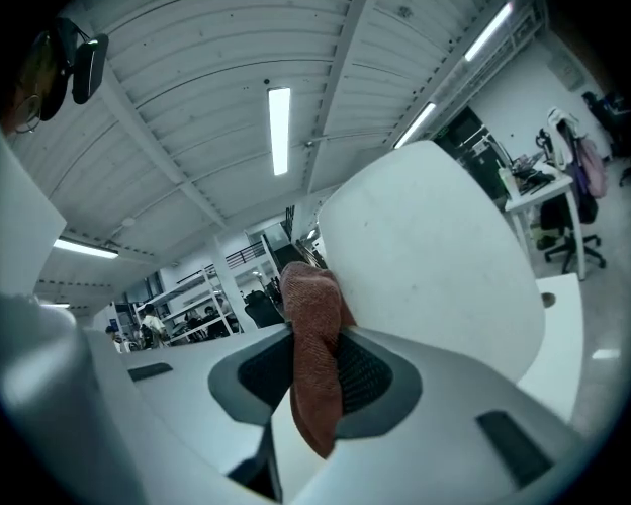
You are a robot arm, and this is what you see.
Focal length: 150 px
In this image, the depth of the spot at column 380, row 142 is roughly 2.80m.
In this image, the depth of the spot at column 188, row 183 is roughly 1.59m.
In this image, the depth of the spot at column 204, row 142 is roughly 1.30m.
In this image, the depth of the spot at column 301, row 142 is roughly 2.07m.
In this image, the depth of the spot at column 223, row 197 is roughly 2.40m.
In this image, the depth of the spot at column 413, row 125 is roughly 1.90m.
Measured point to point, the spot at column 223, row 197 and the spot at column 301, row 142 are 1.65m apart.
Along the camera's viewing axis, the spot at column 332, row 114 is 1.56m out.
